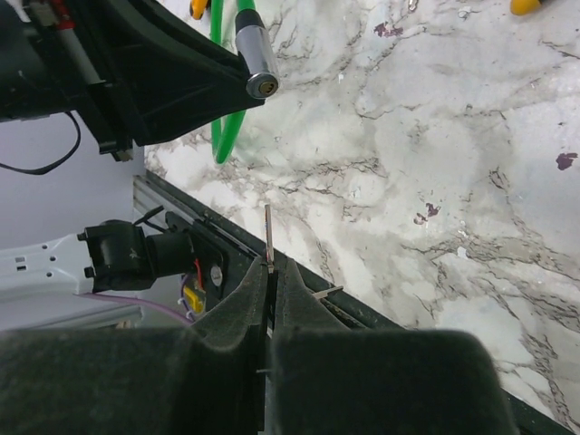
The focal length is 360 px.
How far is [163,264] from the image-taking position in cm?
48.5

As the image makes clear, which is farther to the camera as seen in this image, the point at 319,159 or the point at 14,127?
the point at 14,127

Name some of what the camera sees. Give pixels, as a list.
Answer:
- key (267, 231)

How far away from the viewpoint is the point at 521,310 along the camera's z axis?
20.4 cm

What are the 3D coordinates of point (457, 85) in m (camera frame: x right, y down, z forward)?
(0.102, -0.083, 0.218)

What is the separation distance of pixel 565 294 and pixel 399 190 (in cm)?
11.6

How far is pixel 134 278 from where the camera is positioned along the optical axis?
446 millimetres

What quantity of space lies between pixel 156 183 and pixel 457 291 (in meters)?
0.564

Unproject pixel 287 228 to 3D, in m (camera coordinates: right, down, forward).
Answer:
(-0.005, 0.009, 0.362)

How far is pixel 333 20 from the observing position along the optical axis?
287 mm

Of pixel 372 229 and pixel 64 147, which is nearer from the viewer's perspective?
pixel 372 229

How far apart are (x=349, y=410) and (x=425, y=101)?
240mm

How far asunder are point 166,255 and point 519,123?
432mm

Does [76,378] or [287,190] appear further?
[287,190]

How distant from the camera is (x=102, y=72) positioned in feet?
0.564

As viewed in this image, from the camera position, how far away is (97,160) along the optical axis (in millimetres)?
683

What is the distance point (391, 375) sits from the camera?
33 mm

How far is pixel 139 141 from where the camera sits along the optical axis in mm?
213
